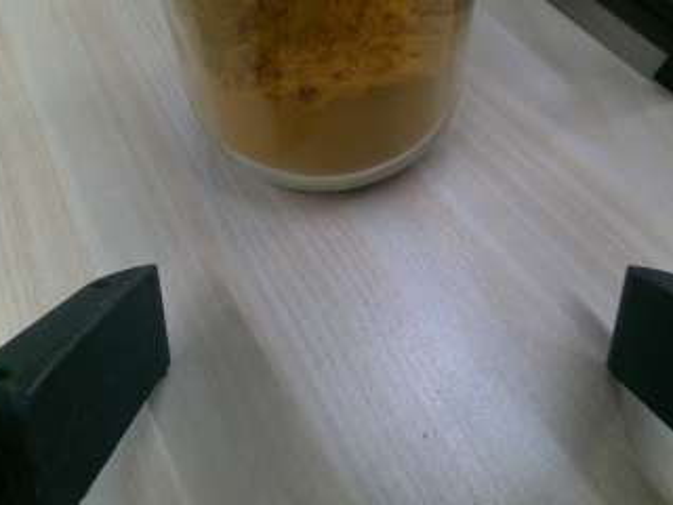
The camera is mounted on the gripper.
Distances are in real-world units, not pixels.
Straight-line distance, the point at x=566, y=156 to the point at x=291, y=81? 8.3 cm.
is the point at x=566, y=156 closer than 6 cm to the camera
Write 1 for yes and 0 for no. 0
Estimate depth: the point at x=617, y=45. 14.5 cm.
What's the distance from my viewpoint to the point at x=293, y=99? 9.4 cm.
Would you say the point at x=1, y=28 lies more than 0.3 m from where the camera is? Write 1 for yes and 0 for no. 0
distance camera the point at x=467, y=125 13.4 cm.
